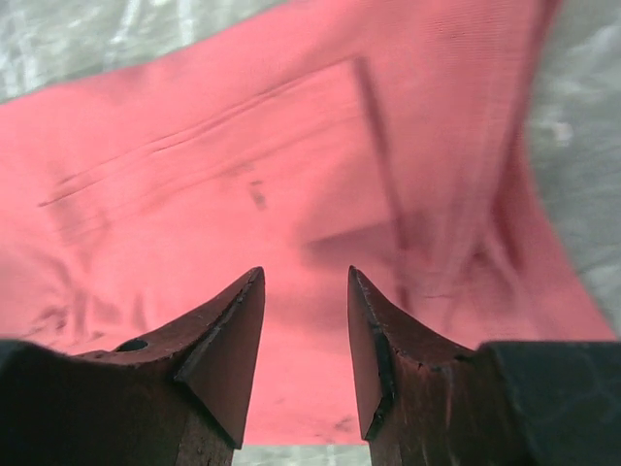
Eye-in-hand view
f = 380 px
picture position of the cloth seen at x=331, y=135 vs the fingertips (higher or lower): Higher.
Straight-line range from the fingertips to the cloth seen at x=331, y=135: 2.4in.
